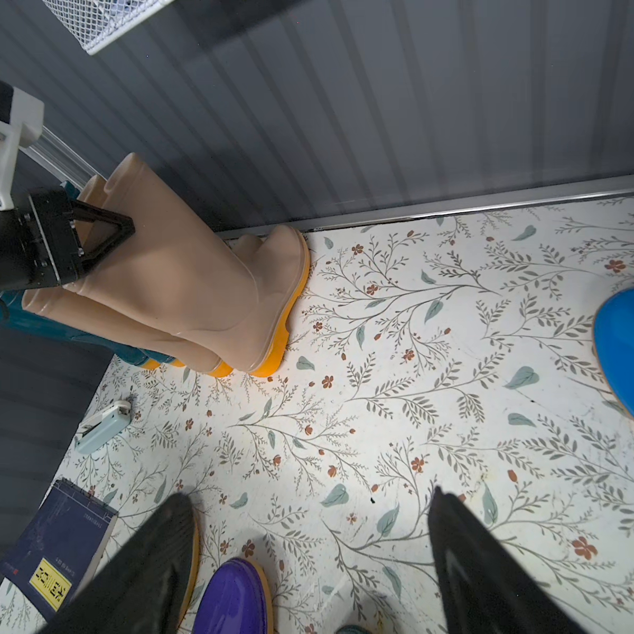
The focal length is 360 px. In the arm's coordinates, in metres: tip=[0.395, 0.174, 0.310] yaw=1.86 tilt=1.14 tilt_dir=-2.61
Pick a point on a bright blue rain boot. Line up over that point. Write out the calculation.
Bright blue rain boot: pixel (234, 608)
Going straight down, the gripper lands at: (473, 561)
Offset right in the image: about -0.223 m
Offset up in the image: about -0.036 m
Image right, in the arm's axes = (cos(yaw), sin(yaw)) = (cos(1.86), sin(1.86)) = (-0.285, 0.958)
Image up, in the arm's axes = (-sin(yaw), cos(yaw)) = (-0.958, -0.285)
Move = offset right * image right + offset up * image up = -0.223 * (-0.285, 0.958) + (-0.036) * (-0.958, -0.285) = (0.098, -0.203) m
Goal = tip + move = (0.395, 0.174) + (0.098, -0.203) = (0.493, -0.029) m
Distance to move = sqrt(0.098^2 + (-0.203)^2) = 0.225 m
Lined up before moving (within 0.02 m)? 0.225 >= 0.02, so no
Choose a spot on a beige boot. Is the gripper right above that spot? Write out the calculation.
Beige boot: pixel (170, 278)
Going straight down, the gripper lands at: (473, 561)
Offset right in the image: about -0.206 m
Offset up in the image: about 0.215 m
Image right, in the arm's axes = (cos(yaw), sin(yaw)) = (cos(1.86), sin(1.86)) = (-0.285, 0.958)
Image up, in the arm's axes = (-sin(yaw), cos(yaw)) = (-0.958, -0.285)
Move = offset right * image right + offset up * image up = -0.206 * (-0.285, 0.958) + 0.215 * (-0.958, -0.285) = (-0.147, -0.259) m
Goal = tip + move = (0.395, 0.174) + (-0.147, -0.259) = (0.248, -0.085) m
Distance to move = sqrt((-0.147)^2 + (-0.259)^2) = 0.298 m
Lined up (within 0.02 m)? 0.298 >= 0.02, so no
